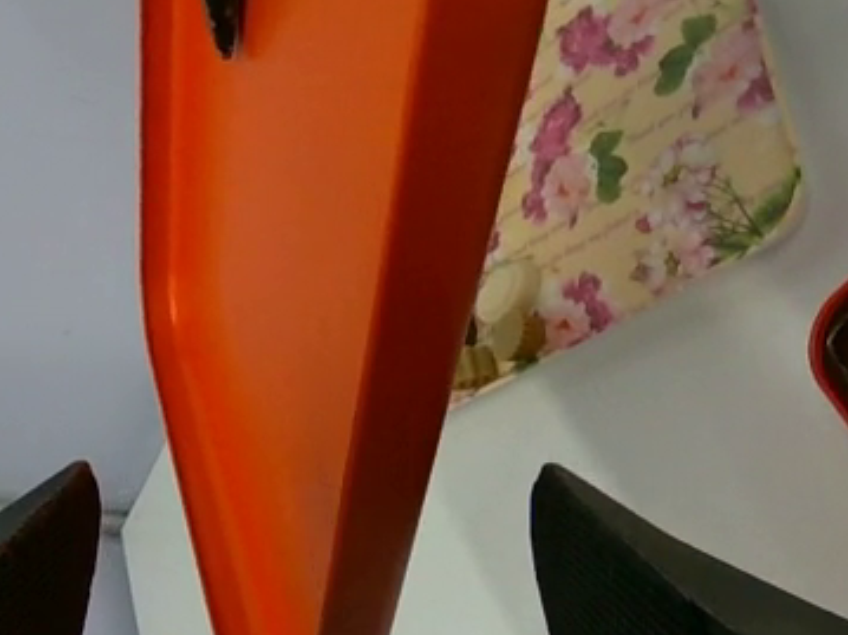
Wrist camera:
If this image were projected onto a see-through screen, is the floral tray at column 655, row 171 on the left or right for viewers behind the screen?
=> Left
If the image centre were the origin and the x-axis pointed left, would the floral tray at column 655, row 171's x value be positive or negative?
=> Negative
